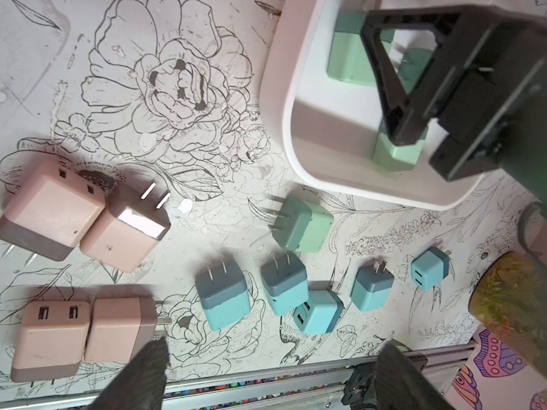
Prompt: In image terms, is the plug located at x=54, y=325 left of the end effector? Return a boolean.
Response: True

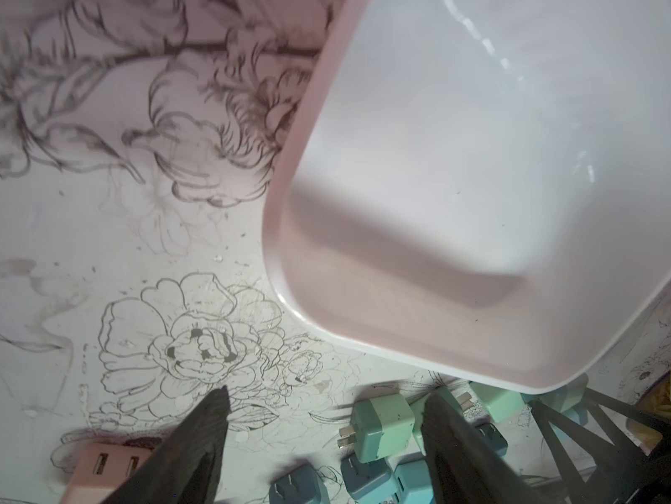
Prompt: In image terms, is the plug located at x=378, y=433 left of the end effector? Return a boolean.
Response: False

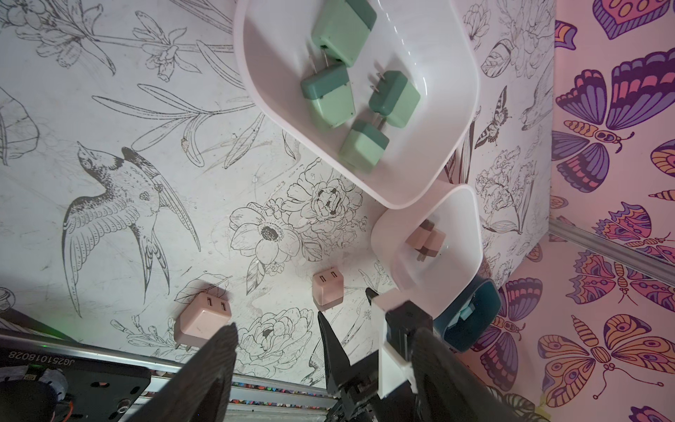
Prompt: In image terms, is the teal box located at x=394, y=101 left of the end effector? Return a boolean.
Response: False

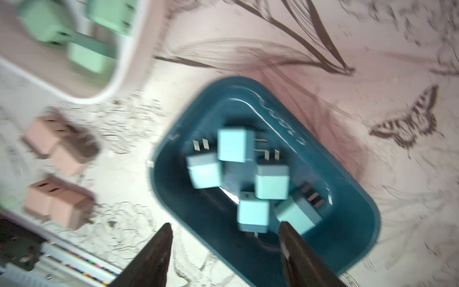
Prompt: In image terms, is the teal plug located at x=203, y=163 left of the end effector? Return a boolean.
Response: True

